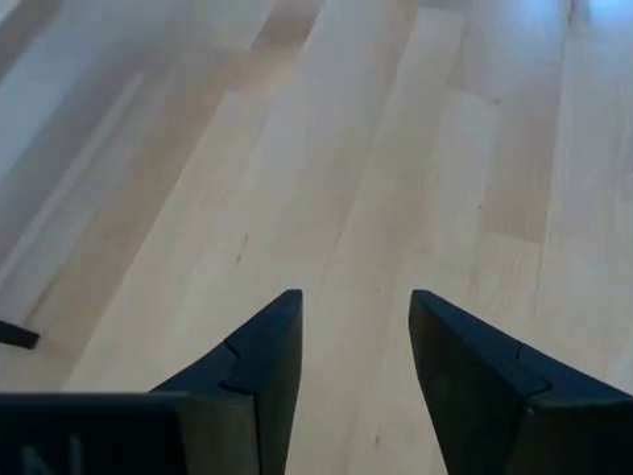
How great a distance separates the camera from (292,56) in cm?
40.2

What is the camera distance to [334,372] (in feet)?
0.902

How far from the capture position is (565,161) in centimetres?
34.0

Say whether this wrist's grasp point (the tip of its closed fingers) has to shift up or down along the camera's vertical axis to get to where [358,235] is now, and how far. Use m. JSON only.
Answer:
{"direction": "up", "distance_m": 0.022}

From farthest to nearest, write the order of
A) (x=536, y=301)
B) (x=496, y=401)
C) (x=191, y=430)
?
(x=536, y=301) → (x=496, y=401) → (x=191, y=430)

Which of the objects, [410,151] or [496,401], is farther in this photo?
[410,151]

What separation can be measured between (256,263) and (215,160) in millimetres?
100

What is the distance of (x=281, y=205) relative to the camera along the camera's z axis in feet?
1.085

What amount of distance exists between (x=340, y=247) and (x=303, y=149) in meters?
0.093

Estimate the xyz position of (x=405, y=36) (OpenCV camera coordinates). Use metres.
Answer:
(0.085, -0.193, 0.408)

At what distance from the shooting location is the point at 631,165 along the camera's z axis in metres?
0.337

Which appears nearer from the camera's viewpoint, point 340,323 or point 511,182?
point 340,323

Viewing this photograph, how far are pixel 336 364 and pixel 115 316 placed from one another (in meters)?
0.157

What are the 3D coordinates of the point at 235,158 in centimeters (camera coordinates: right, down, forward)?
(-6.7, -6.4, 35.1)

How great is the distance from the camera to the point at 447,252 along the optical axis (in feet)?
1.014

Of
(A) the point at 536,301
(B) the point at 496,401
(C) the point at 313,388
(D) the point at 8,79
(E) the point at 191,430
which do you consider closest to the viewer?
(E) the point at 191,430

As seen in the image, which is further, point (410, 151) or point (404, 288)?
point (410, 151)

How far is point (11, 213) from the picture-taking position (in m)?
0.336

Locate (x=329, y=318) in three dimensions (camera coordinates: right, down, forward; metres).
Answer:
(0.009, 0.055, 0.291)

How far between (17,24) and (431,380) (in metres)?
0.263

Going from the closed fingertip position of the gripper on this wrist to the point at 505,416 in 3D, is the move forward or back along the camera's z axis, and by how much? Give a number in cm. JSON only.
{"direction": "back", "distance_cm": 4.8}

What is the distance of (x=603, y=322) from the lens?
0.283 m

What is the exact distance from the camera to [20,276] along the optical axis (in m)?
0.311

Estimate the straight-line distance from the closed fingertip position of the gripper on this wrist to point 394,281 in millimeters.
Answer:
197

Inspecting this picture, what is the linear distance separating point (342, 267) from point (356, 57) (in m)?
0.211

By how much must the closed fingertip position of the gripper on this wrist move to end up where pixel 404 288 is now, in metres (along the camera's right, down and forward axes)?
(0.051, 0.015, 0.189)

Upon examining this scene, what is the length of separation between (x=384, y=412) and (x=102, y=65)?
1.290 ft
